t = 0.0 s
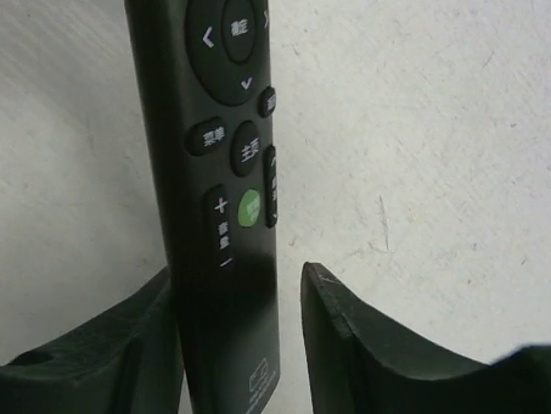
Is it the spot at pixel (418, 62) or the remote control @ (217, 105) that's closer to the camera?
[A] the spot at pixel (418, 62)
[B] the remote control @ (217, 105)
[B] the remote control @ (217, 105)
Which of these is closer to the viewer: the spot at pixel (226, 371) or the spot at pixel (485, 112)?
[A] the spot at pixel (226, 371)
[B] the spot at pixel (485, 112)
[A] the spot at pixel (226, 371)
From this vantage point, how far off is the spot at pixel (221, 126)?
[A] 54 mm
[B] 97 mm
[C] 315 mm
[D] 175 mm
[B] 97 mm
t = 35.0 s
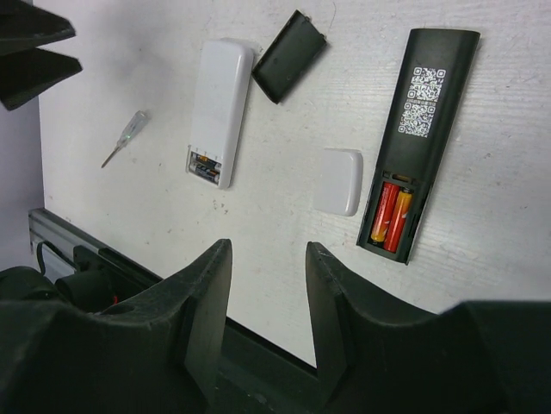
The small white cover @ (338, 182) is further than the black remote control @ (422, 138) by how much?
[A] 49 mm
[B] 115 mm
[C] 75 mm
[A] 49 mm
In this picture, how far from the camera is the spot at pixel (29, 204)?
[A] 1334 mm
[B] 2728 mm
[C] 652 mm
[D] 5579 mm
[C] 652 mm
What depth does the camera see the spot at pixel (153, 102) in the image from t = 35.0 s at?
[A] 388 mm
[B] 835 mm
[A] 388 mm
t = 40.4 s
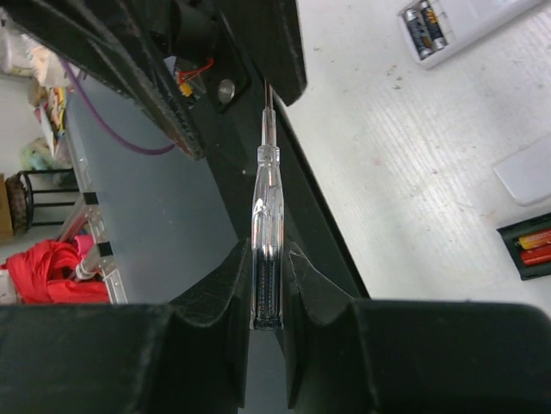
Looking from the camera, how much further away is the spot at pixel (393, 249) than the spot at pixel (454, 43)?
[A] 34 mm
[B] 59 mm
[B] 59 mm
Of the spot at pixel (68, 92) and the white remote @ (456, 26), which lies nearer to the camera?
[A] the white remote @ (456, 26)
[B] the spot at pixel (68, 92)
[A] the white remote @ (456, 26)
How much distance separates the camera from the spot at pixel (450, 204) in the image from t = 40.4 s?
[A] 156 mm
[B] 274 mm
[B] 274 mm
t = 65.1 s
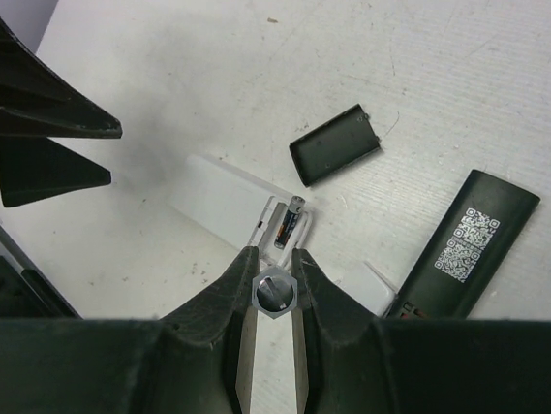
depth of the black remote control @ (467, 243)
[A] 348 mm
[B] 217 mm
[B] 217 mm
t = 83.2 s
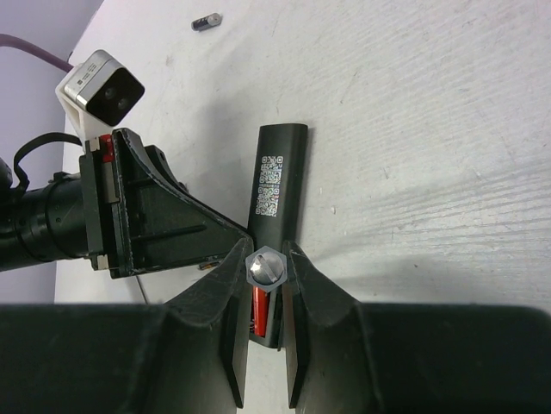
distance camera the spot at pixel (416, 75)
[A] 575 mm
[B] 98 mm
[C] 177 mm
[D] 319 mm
[C] 177 mm
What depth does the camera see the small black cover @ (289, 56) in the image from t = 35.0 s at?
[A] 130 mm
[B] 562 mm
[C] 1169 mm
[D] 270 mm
[D] 270 mm
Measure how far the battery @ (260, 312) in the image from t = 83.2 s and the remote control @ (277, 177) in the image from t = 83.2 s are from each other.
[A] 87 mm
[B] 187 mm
[A] 87 mm
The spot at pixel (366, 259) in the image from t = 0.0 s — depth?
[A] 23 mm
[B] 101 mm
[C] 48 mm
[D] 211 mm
[D] 211 mm
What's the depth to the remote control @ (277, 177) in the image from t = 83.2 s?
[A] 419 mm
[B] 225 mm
[B] 225 mm
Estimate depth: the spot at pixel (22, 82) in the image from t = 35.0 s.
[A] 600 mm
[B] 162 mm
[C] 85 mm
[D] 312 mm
[D] 312 mm
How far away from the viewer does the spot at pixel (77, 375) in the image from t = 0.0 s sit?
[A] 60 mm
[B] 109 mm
[A] 60 mm
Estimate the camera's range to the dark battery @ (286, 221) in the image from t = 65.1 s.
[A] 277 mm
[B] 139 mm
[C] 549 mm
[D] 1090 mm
[A] 277 mm
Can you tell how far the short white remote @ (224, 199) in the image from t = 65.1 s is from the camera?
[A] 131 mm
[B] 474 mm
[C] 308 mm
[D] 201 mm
[C] 308 mm
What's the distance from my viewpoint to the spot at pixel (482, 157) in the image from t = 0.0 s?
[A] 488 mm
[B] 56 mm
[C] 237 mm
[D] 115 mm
[C] 237 mm
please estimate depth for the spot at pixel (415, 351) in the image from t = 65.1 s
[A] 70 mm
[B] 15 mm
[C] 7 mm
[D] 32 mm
[D] 32 mm
